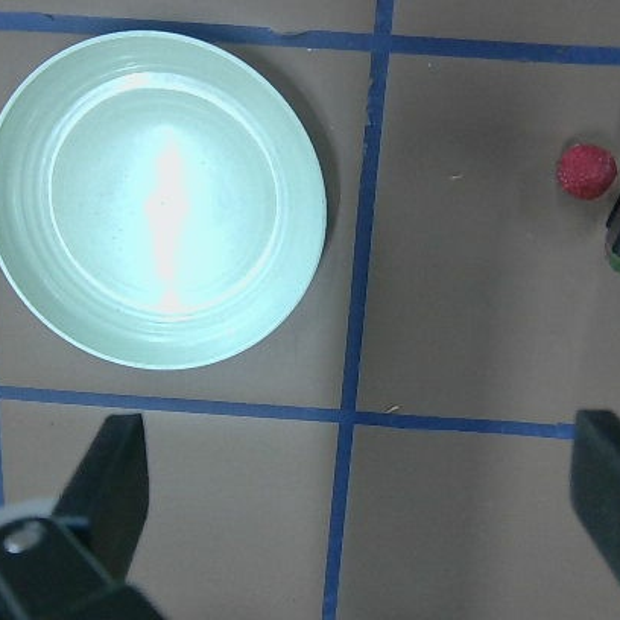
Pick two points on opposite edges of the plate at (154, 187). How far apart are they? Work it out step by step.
Real span ≈ 19.4 cm
Edges: (155, 32), (155, 368)
Span in pixels = 368 − 32 = 336 px
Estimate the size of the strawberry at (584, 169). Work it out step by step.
Real span ≈ 3.0 cm
Edges: (560, 158), (611, 183)
Span in pixels = √((611 − 560)² + (183 − 158)²) = 57 px
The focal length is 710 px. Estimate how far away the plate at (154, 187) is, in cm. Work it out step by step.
Depth = focal length × real span ÷ span in pixels = 710 × 19.4 ÷ 336 = 41.0 cm
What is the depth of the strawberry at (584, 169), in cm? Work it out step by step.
Depth = focal length × real span ÷ span in pixels = 710 × 3.0 ÷ 57 = 37.4 cm
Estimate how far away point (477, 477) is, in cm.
47.4
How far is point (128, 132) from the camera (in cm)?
40.7
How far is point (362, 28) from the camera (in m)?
0.392
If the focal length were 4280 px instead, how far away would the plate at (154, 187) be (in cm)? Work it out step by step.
Depth = focal length × real span ÷ span in pixels = 4280 × 19.4 ÷ 336 = 247.1 cm
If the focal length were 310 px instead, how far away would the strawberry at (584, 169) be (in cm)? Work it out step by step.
Depth = focal length × real span ÷ span in pixels = 310 × 3.0 ÷ 57 = 16.3 cm
